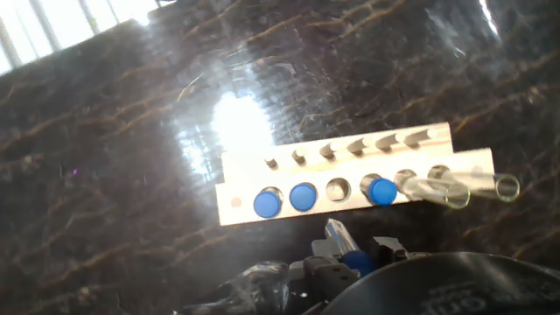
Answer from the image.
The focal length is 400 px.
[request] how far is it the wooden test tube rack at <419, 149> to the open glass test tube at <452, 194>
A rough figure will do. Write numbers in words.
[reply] fifteen centimetres
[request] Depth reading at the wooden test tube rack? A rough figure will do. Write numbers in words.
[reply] forty-one centimetres
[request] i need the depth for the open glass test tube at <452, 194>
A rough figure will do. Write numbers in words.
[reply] twenty-six centimetres
